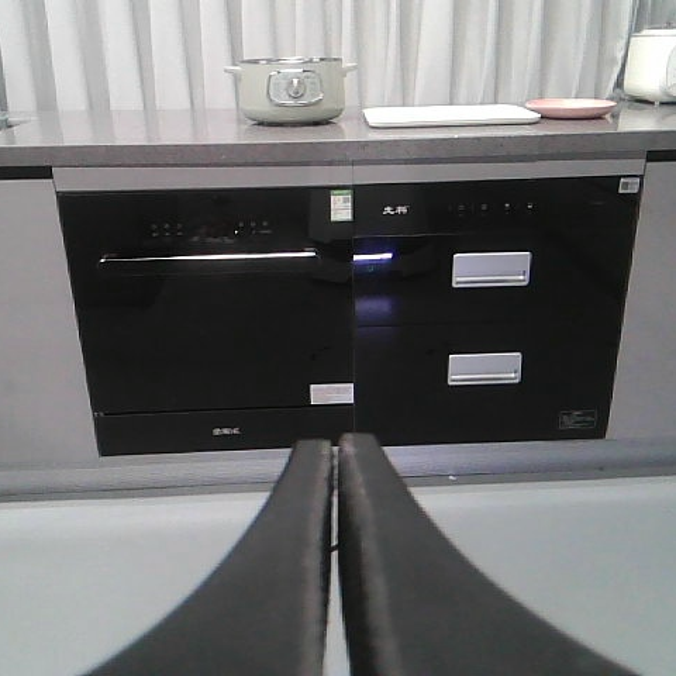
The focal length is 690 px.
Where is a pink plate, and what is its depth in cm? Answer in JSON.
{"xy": [566, 109], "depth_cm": 155.1}
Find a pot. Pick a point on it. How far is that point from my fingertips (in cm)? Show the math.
Where the fingertips would meet: at (331, 482), depth ≈ 12.0 cm
Pot: at (297, 90), depth ≈ 150.8 cm
Ahead = object depth - fingertip depth = 150.8 - 12.0 = 138.8 cm
Right of the fingertips ≈ -6.9 cm
Down from the fingertips ≈ -50.2 cm
Distance = √(ahead² + right² + down²) = √(138.8² + (-6.9)² + (-50.2)²) = 147.8 cm
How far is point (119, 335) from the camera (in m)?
1.492
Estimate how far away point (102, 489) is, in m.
1.665
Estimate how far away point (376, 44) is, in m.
1.910
